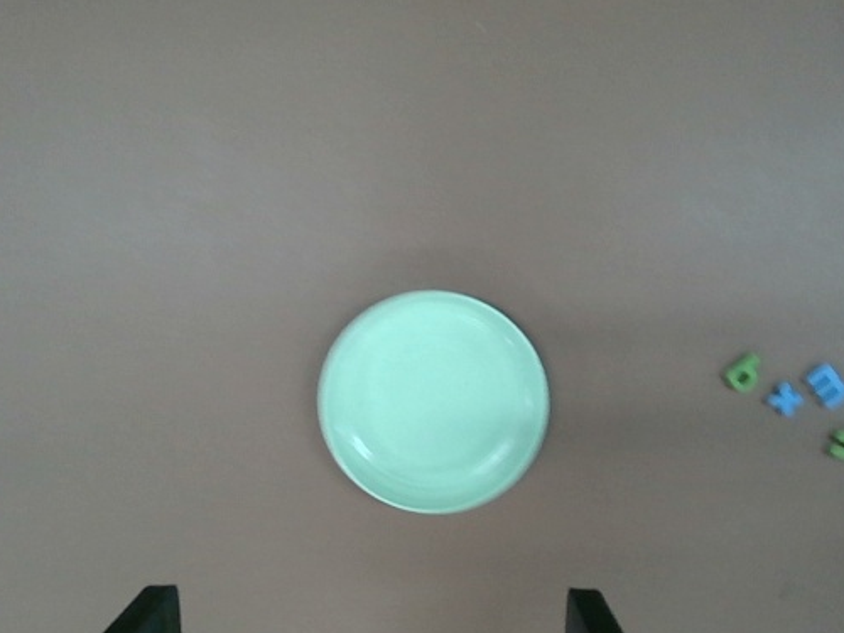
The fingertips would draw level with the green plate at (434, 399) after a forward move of 435 mm.
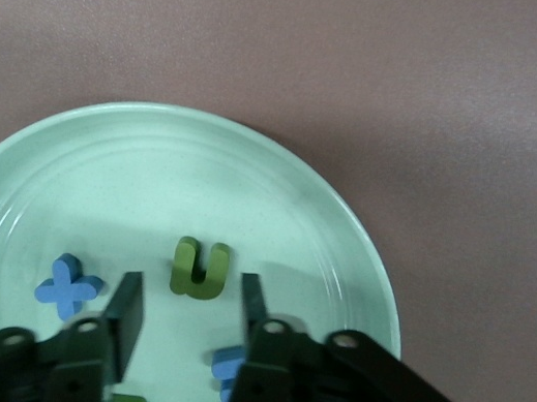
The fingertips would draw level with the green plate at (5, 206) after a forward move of 13 mm.
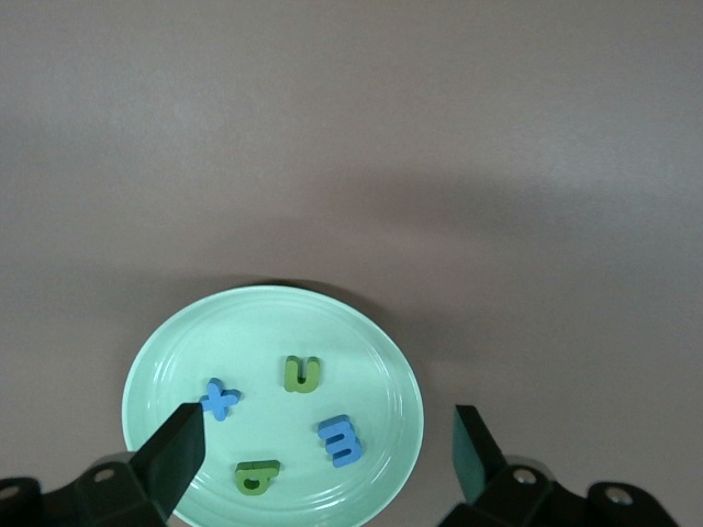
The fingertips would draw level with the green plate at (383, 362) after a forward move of 127 mm.
